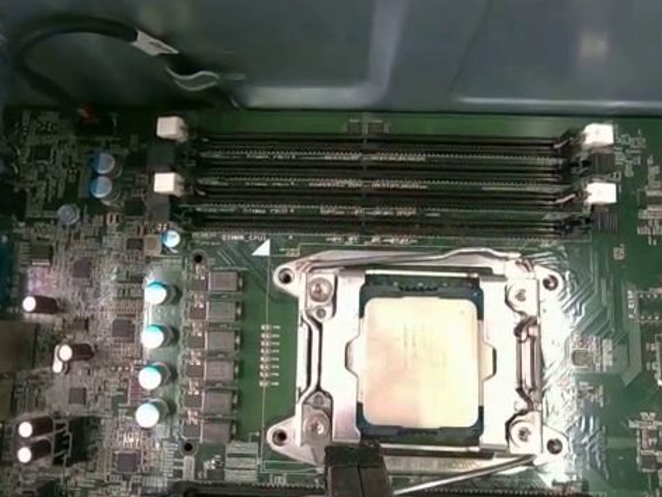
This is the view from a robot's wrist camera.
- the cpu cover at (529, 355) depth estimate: 19 centimeters
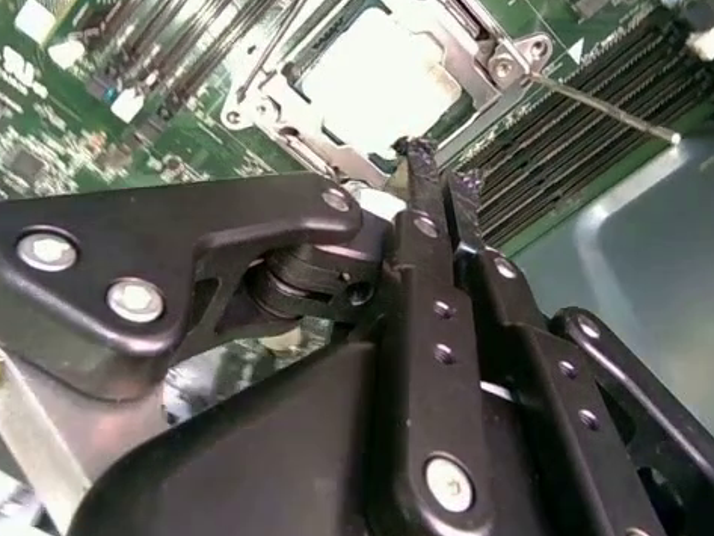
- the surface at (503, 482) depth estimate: 8 centimeters
